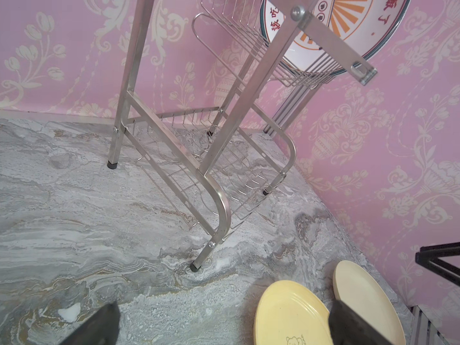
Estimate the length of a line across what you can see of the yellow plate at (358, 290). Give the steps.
Physical size: about 20.2 cm
Opposite edges: (334, 271), (401, 325)
Size in the image = sqrt((401 - 334)^2 + (325 - 271)^2) = 86 px
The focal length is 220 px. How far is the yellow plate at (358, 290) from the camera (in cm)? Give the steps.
Depth = focal length * physical size / size in the image = 220 * 20.2 / 86 = 51.7 cm
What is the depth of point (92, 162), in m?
0.381
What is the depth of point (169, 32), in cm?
42.4
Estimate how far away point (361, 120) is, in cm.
69.7
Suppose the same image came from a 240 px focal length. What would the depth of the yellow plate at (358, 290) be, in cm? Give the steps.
Depth = focal length * physical size / size in the image = 240 * 20.2 / 86 = 56.4 cm
